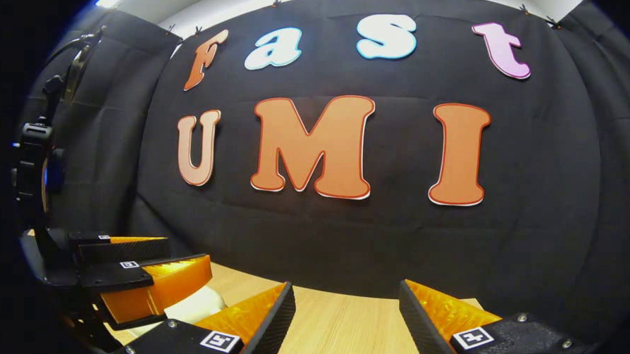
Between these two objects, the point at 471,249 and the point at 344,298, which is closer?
the point at 471,249

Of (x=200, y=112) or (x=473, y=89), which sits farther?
(x=200, y=112)

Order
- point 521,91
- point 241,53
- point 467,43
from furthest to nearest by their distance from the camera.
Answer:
point 241,53, point 467,43, point 521,91

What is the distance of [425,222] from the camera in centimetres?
52.2

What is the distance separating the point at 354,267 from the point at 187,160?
74.4cm

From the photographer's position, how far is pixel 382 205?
55.6 cm

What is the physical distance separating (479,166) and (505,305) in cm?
55.4

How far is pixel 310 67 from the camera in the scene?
24.39 inches

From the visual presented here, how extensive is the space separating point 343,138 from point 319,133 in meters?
0.07

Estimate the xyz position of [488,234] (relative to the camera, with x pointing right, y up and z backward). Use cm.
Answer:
(46.2, -17.6, -46.1)

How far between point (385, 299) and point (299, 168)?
0.52 metres

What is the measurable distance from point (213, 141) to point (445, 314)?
807 millimetres

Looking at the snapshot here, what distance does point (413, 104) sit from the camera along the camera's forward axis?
1.700 ft

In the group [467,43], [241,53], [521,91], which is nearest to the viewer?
[521,91]

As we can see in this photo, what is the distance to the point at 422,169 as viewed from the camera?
51.7cm

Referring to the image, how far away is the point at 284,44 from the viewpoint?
2.163 ft

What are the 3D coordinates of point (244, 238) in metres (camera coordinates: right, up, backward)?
(-0.243, -0.235, -0.719)

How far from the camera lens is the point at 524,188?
16.33 inches

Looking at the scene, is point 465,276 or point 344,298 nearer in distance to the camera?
point 465,276

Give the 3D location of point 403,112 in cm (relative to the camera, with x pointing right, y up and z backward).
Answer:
(22.2, 18.9, -52.7)

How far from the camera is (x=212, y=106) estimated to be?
0.75 metres

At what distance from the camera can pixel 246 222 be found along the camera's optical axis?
70.5cm

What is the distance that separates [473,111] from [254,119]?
0.64 m
